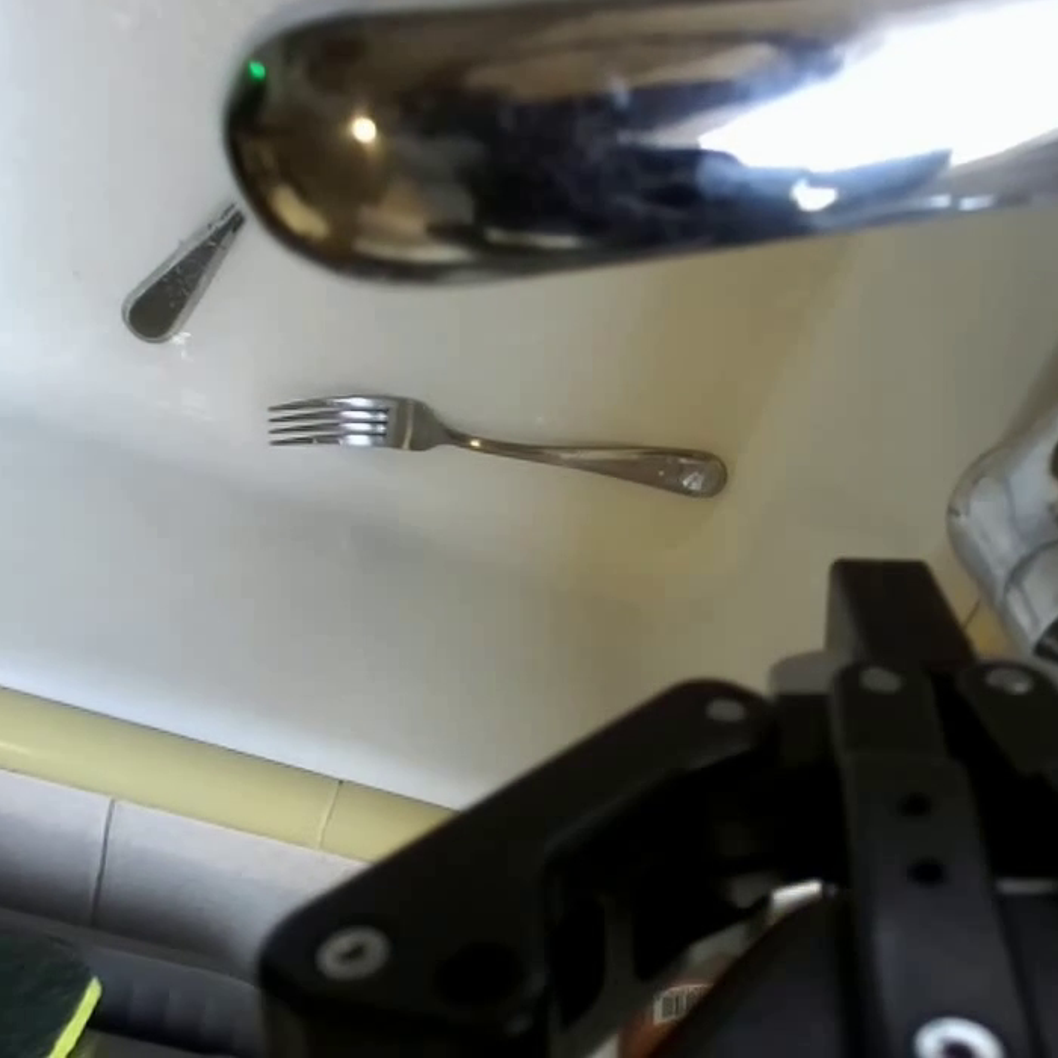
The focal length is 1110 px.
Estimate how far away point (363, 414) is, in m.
0.521
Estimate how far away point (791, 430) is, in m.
0.526
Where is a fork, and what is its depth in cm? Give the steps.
Position in the image: (378, 426)
Endpoints: (268, 413), (725, 469)
Apparent span = sqrt((725 - 268)^2 + (469 - 413)^2) = 460 px
Real span: about 21.8 cm
Depth = focal length * real span / apparent span = 1110 * 21.8 / 460 = 52.6 cm
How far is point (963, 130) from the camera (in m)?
0.112
